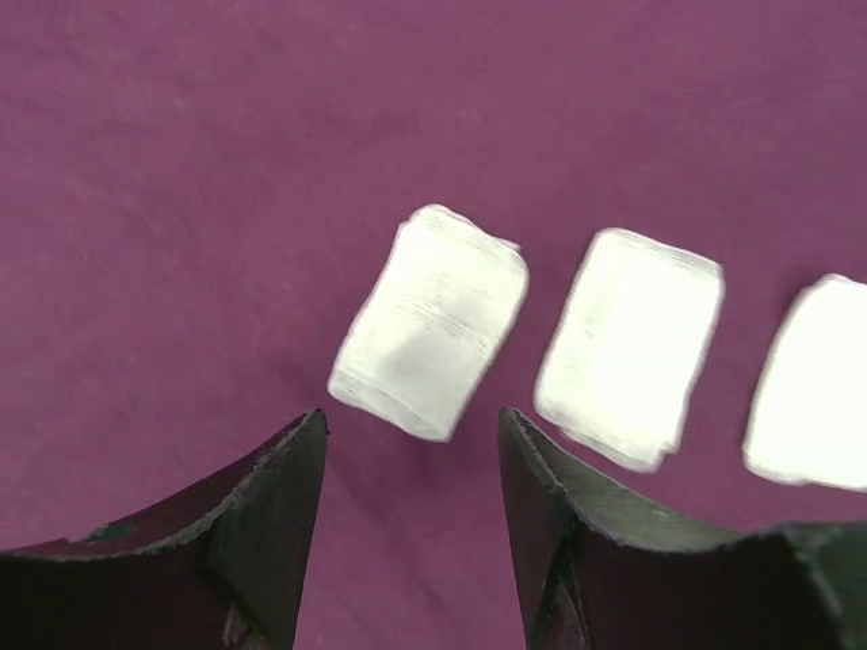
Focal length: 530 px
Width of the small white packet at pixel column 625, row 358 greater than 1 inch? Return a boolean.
True
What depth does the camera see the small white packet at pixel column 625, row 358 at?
7.2 inches.
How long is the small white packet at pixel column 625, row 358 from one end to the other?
2.9 inches.
